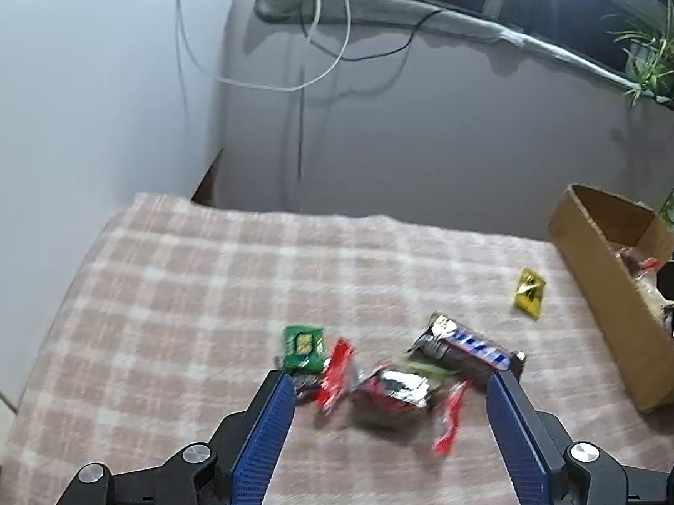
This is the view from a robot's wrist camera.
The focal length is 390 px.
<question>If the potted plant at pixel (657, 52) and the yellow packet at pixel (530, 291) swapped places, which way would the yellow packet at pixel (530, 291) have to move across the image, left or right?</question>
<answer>right</answer>
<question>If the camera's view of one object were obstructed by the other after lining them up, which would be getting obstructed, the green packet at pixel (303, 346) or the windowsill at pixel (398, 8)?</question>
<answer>the windowsill</answer>
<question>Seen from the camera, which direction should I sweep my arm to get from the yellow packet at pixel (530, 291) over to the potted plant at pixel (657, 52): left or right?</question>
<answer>right</answer>
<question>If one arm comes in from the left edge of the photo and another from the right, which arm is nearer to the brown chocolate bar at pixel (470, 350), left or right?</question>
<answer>right</answer>
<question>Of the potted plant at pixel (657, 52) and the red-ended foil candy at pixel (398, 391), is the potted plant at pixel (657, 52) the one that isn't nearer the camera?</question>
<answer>yes</answer>
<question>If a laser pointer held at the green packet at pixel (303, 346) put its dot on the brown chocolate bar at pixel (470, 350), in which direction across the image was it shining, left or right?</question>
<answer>right</answer>
